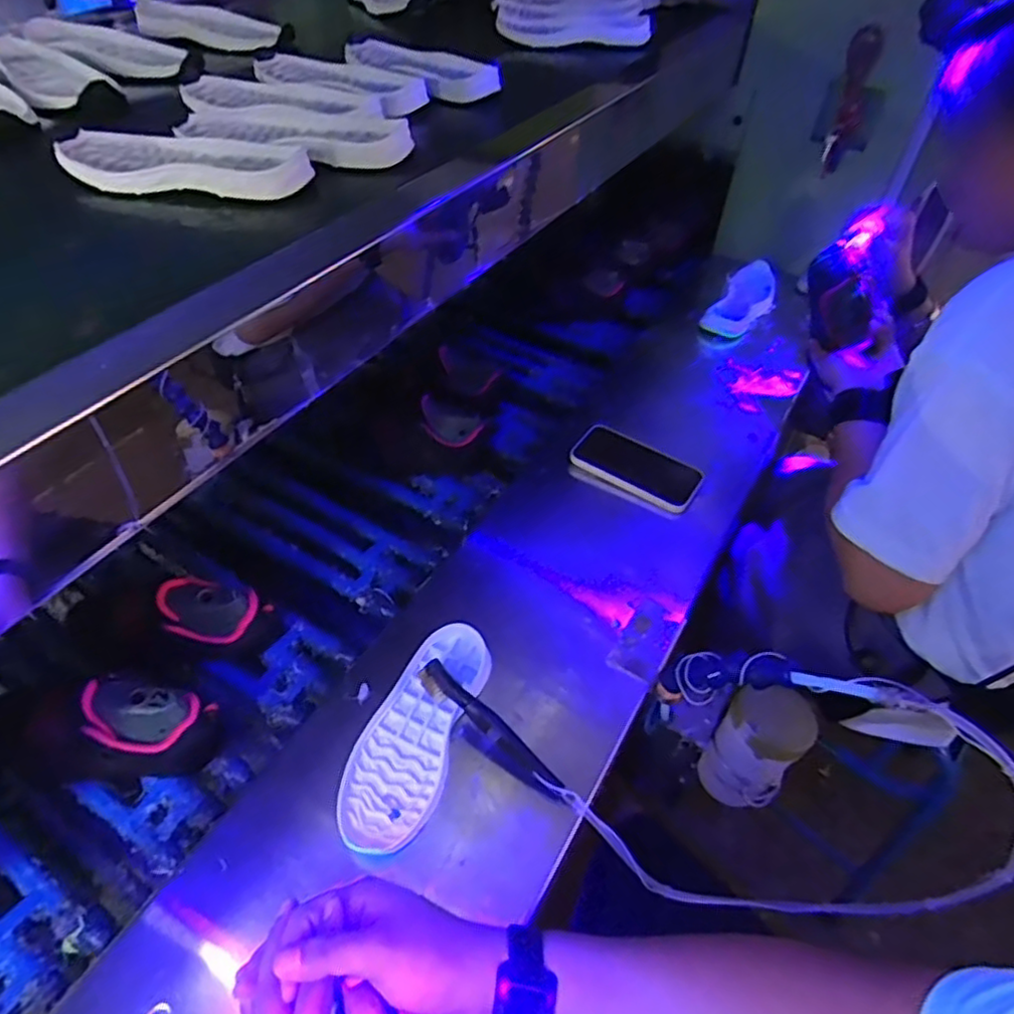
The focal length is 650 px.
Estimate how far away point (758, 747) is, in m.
0.602
